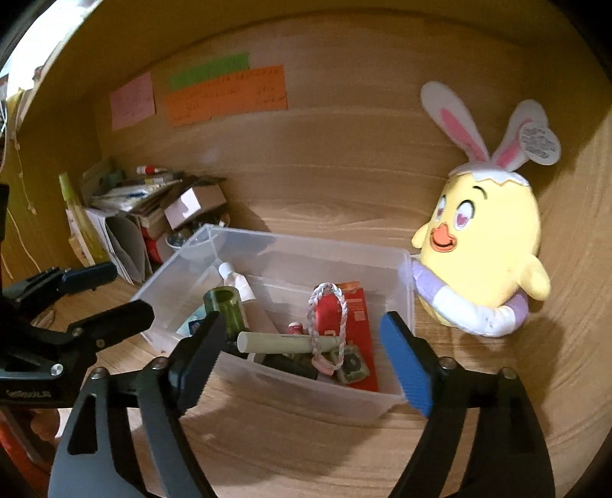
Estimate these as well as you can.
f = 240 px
Question: Measure how far the surface at (267,220) and the surface at (256,208) are from each other. Answer in mm.
Answer: 27 millimeters

Question: Judging by depth only, is the surface at (267,220) nearer to the viewer than the surface at (295,153)?
Answer: No

Question: I'd like to know which is nearer the camera: the surface at (456,296) or the surface at (256,208).
Answer: The surface at (456,296)

Question: Checking: how far is the surface at (309,166) from my camera right now? Answer in mm.
Answer: 308 millimeters

Question: What is the Euclidean distance between the surface at (453,163) and the surface at (456,296)? Answer in mm.
Answer: 184 millimeters

Question: What's the as-the-crow-flies distance from the surface at (295,153) to the surface at (347,206)? Answer in mm.
Answer: 104 millimeters

